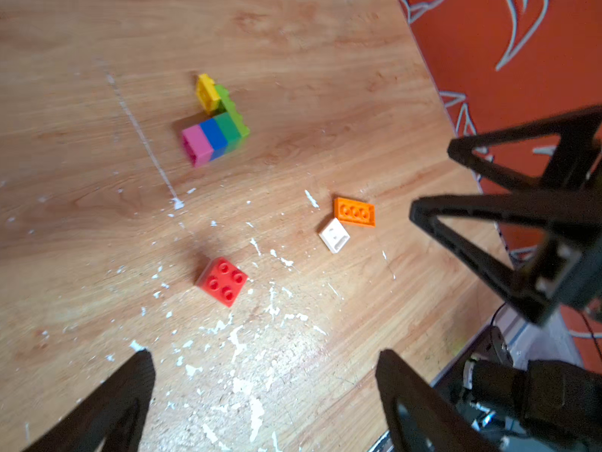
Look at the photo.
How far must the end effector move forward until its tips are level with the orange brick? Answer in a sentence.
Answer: Counting only the direction the gripper points, the orange brick is ahead of the jaw tips by 262 mm.
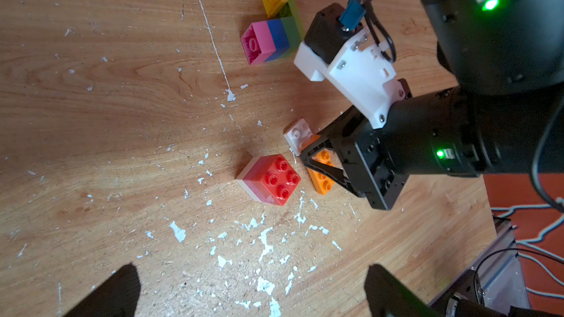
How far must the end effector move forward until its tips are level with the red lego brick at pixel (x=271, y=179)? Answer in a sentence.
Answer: Counting only the direction the gripper points, the red lego brick at pixel (x=271, y=179) is ahead of the jaw tips by 102 mm.
